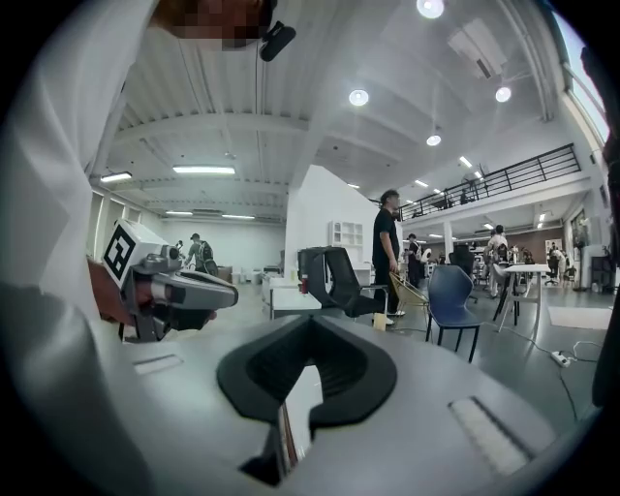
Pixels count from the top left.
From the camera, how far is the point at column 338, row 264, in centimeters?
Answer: approx. 132.1 centimeters
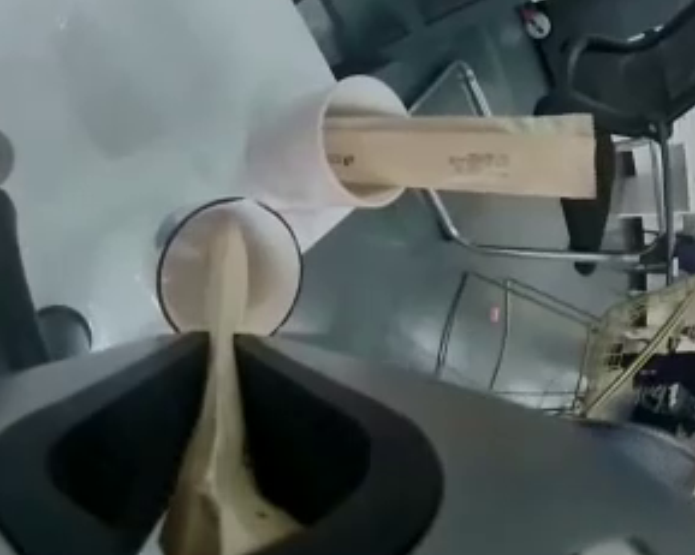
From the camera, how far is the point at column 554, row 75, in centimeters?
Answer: approx. 174.0 centimeters
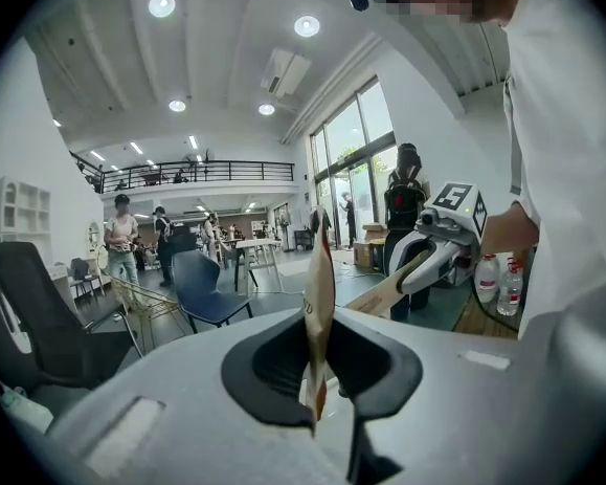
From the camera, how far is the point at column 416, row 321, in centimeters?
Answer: approx. 116.0 centimeters
